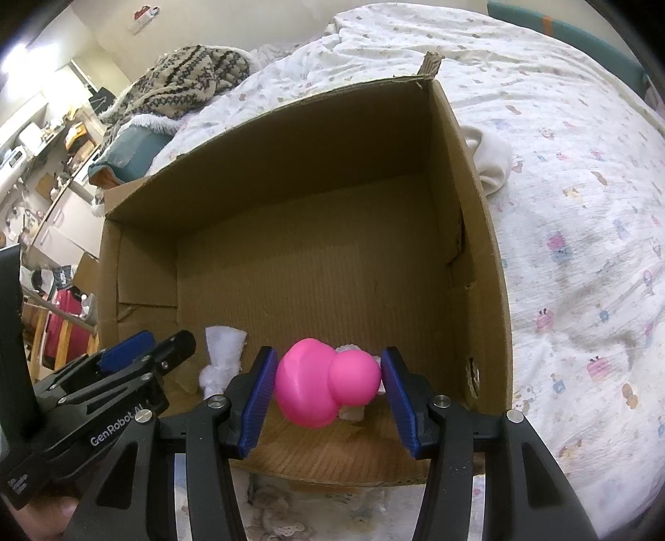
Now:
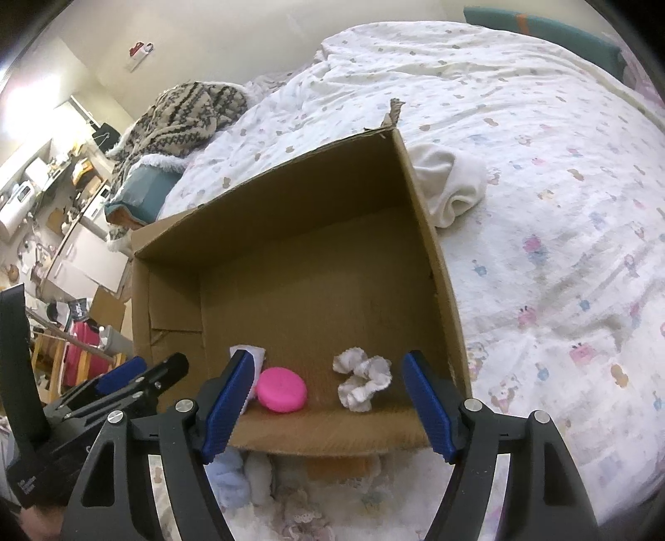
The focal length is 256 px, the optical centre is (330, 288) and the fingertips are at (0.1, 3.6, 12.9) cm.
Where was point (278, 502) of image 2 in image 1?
[256, 508]
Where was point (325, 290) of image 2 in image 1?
[321, 265]
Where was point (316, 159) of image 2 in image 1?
[331, 103]
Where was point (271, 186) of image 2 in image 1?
[271, 132]
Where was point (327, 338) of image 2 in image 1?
[319, 323]
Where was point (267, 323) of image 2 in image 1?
[250, 302]
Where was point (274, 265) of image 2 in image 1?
[264, 233]
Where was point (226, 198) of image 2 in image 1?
[216, 143]
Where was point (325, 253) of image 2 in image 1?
[324, 223]
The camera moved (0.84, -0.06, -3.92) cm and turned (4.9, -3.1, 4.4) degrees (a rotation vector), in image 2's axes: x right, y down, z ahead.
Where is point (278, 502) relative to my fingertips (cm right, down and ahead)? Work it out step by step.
Match in image 1: (256, 508)
Lens distortion: too large to triangulate
Estimated depth: about 17.3 cm
Right of the camera: about -4.8 cm
Down from the camera: about 19.8 cm
From the fingertips = (right, down, depth) - fingertips = (-4.8, 19.8, 17.3) - (0.1, 3.6, 12.9) = (-4.9, 16.2, 4.4) cm
Between the fingers? no
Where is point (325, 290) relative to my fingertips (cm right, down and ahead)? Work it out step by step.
Match in image 1: (321, 265)
Lens distortion: small
Corrected for the turn = (321, 265) rotated by (-4.9, 3.1, -4.4) degrees = (334, 287)
Disparity in x = 334 - 325 = 9 px, too small to triangulate
Estimated depth: about 24.0 cm
Right of the camera = (x - centre x) * depth / focal length = (325 - 330) * 24.0 / 256 = -0.5 cm
Down from the camera = (y - centre y) * depth / focal length = (290 - 288) * 24.0 / 256 = 0.2 cm
From the fingertips = (right, down, depth) - fingertips = (-0.5, 0.2, 24.0) - (0.1, 3.6, 12.9) = (-0.6, -3.4, 11.1) cm
Between the fingers? no
